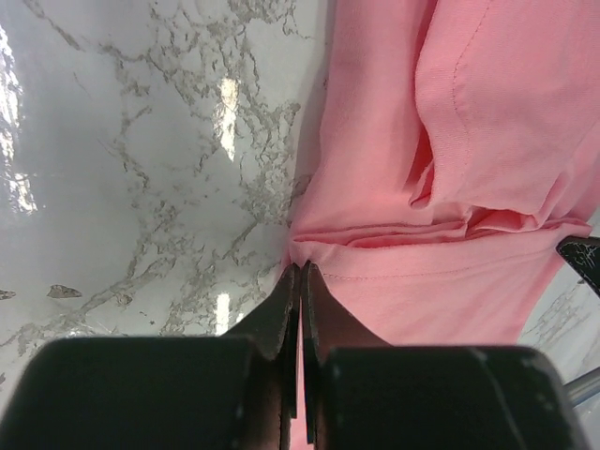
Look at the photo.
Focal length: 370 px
Input: Need the closer of the surface at (x=53, y=22) and the surface at (x=524, y=251) to the camera. Tell me briefly.
Output: It looks like the surface at (x=53, y=22) is nearer.
Input: depth from camera for the surface at (x=544, y=327)
A rough figure will do. Tell me briefly.
Output: Maybe 344 mm.
Input: i need the depth for the surface at (x=550, y=129)
A rough figure will do. Tell me briefly.
Output: Depth: 165 mm.
Input: Compared with the surface at (x=277, y=338), is the surface at (x=128, y=198) closer to the camera?
Output: no
Input: I need to know if the surface at (x=422, y=277) is closer than 500 mm to the camera.
Output: yes
